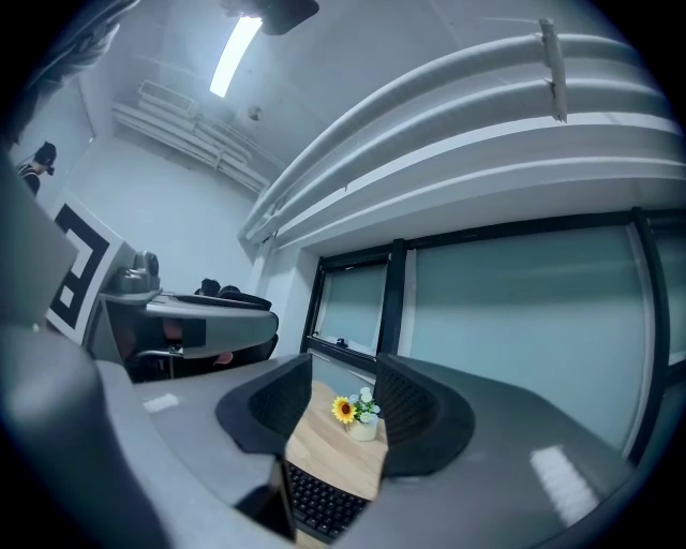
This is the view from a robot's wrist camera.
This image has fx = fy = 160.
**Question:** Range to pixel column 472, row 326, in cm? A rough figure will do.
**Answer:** Roughly 71 centimetres

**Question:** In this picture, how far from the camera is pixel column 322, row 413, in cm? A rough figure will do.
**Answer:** Roughly 57 centimetres

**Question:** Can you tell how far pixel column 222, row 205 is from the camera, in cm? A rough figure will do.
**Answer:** Roughly 190 centimetres

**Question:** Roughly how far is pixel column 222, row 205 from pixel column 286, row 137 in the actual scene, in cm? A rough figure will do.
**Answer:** Roughly 129 centimetres

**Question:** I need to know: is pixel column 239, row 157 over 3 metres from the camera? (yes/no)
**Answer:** No

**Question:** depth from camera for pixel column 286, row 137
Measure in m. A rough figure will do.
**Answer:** Roughly 1.68 metres

